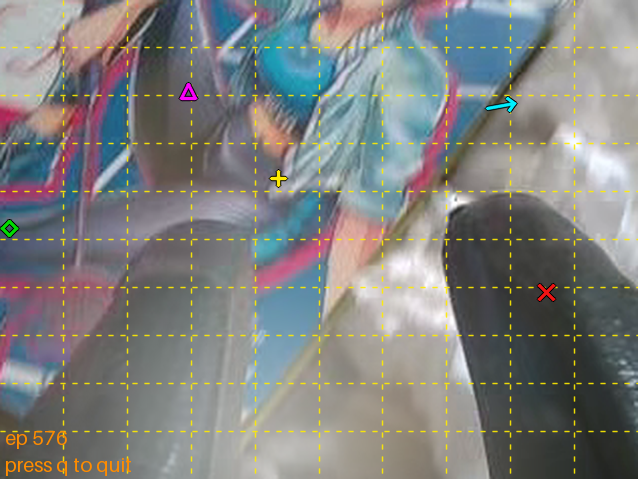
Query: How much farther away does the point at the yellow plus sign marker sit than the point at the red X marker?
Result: Compared with the point at the red X marker, the point at the yellow plus sign marker is farther from the lens by 15 centimeters.
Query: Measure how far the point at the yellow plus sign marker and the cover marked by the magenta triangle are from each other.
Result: The straight-line distance between the point at the yellow plus sign marker and the cover marked by the magenta triangle is 4 centimeters.
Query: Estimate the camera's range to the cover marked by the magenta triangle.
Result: Looking through the camera, the cover marked by the magenta triangle is about 23 centimeters away.
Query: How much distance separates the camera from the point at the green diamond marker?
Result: The point at the green diamond marker has a depth from the camera of 21 centimeters.
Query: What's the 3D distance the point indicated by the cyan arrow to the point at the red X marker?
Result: The point at the red X marker lies at a distance from the point indicated by the cyan arrow of about 18 centimeters.
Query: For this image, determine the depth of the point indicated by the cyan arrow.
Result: In this image, the depth of the point indicated by the cyan arrow is roughly 24 centimeters.
